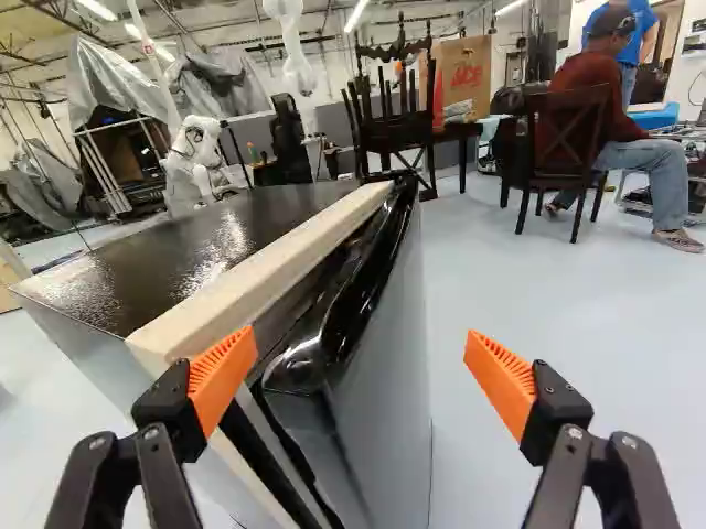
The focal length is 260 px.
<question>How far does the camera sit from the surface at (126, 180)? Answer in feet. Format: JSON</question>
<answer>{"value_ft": 15.0}</answer>
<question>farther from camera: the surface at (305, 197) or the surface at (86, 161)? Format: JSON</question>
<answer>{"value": "surface at (86, 161)"}</answer>
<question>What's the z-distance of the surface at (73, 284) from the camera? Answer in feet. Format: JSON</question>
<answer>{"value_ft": 1.0}</answer>
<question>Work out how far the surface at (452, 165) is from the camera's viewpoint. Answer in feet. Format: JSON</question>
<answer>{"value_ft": 13.3}</answer>
